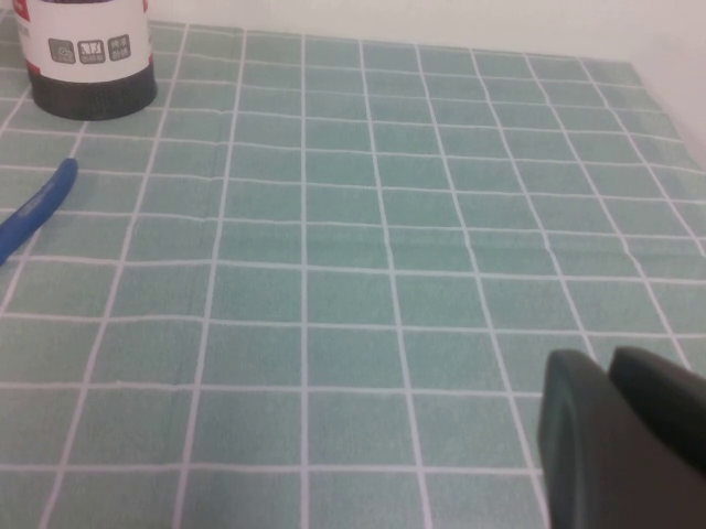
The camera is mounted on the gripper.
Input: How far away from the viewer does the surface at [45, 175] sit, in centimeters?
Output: 37.6 centimeters.
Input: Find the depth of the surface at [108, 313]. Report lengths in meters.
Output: 0.309 meters.
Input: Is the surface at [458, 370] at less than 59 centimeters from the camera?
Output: Yes.
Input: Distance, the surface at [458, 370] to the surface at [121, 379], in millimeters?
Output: 149 millimeters.
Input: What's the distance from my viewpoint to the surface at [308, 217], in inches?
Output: 14.9 inches.
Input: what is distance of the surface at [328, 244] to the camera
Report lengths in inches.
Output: 14.3 inches.
